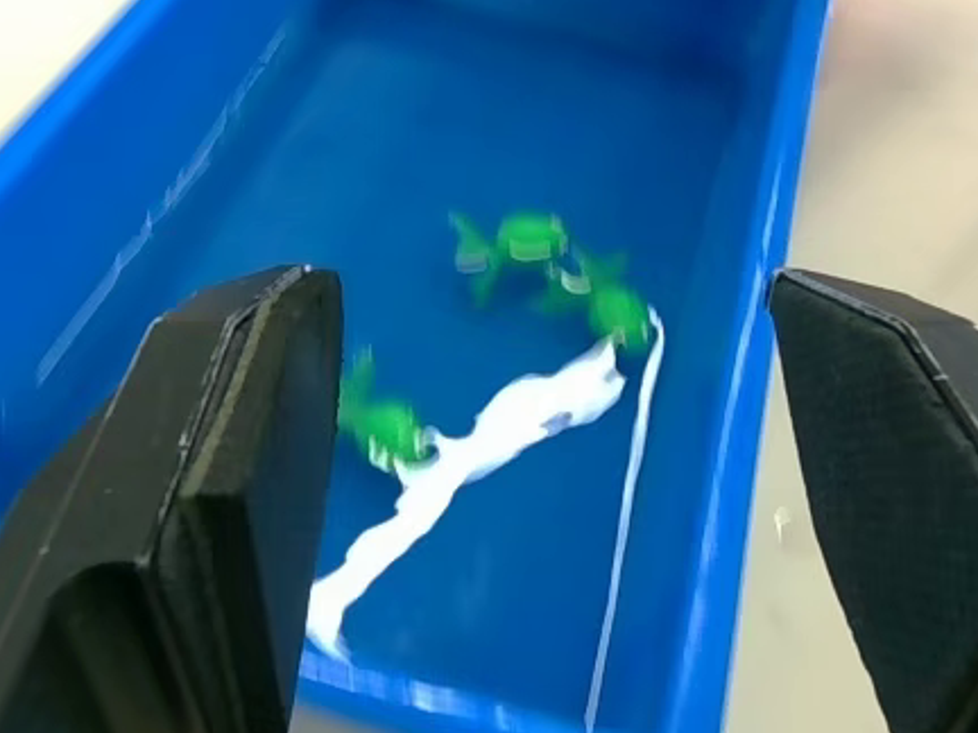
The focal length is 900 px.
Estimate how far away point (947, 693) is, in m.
0.064
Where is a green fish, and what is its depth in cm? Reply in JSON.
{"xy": [383, 428], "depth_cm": 22.2}
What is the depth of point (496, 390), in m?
0.232
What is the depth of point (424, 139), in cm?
28.7
